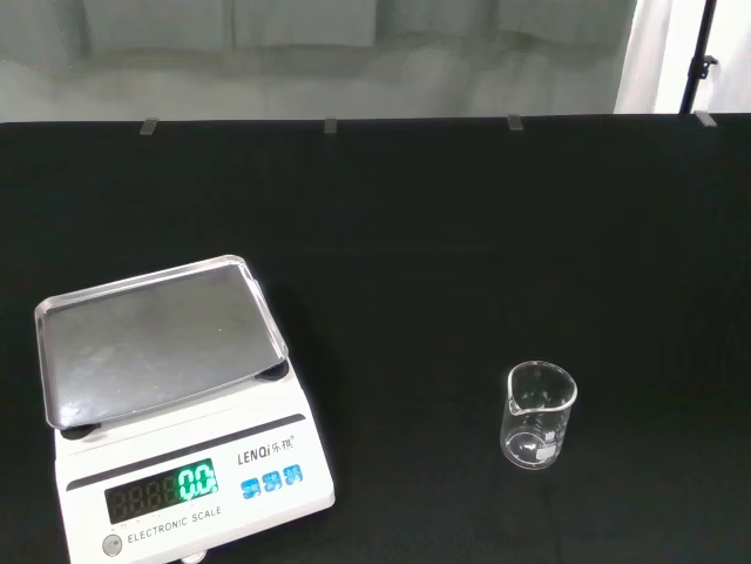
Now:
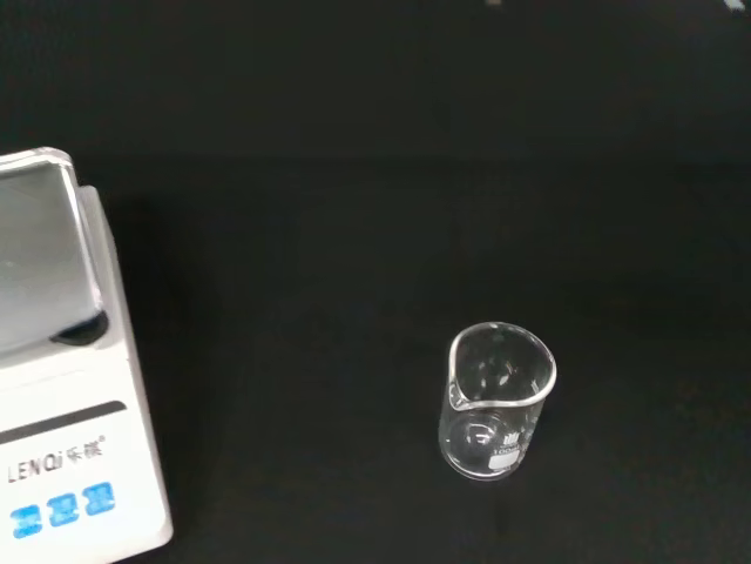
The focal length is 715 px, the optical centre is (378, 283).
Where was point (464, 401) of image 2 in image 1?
[518, 409]
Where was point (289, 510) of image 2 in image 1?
[405, 488]
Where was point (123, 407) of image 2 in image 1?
[303, 417]
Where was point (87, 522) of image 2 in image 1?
[287, 489]
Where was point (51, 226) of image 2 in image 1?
[241, 306]
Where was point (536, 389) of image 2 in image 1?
[564, 402]
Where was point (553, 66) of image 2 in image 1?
[565, 178]
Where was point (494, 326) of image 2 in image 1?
[535, 363]
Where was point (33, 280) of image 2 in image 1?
[238, 340]
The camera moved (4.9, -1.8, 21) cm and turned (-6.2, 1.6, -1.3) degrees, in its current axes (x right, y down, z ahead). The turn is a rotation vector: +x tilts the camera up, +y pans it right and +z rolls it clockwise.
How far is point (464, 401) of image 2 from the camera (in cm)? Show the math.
Same point in image 1: (518, 409)
Lens distortion: small
With the camera's turn undone = (518, 409) rotated by (6.2, -1.6, 1.3) degrees = (494, 333)
Shift in y = 333 - 401 = -68 px
Pixels from centre = 333 - 283 = 50 px
Depth = (focal length * move down - pixels from centre * move ahead) / shift = (715 * (-1.8) - 50 * 21) / (-68) = (-1287 - 1050) / (-68) = -2337 / (-68) = 34.4 cm
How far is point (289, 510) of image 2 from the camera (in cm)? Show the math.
Same point in image 1: (405, 488)
Lens distortion: small
With the camera's turn undone = (405, 488) rotated by (6.2, -1.6, 1.3) degrees = (381, 407)
Shift in y = 407 - 510 = -103 px
Pixels from centre = 407 - 283 = 124 px
Depth = (focal length * move down - pixels from centre * move ahead) / shift = (715 * (-1.8) - 124 * 21) / (-103) = (-1287 - 2604) / (-103) = -3891 / (-103) = 37.8 cm
